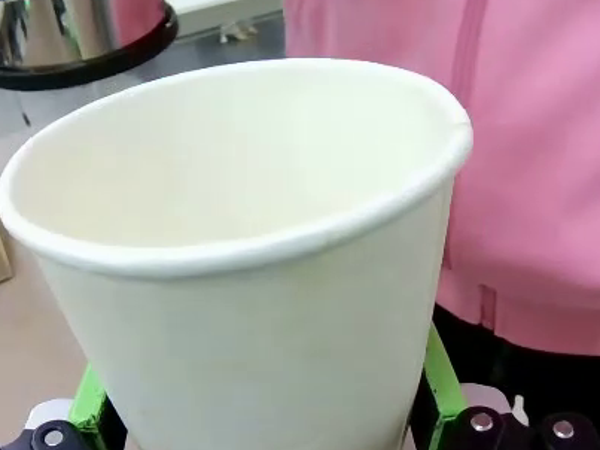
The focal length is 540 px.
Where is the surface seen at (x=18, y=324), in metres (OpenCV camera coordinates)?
(-0.209, 0.077, 0.364)

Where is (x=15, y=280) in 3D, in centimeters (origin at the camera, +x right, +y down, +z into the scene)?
(-23.7, 4.9, 41.1)

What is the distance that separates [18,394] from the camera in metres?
0.306

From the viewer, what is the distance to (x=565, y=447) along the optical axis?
0.088m

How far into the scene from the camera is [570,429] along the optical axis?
92 mm

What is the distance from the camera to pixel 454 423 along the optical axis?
10.1cm

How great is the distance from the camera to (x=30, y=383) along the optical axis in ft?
1.028

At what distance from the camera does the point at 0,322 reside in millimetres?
368

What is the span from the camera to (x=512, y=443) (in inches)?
3.79

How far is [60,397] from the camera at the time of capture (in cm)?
30.5

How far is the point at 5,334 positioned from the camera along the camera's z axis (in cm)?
35.6
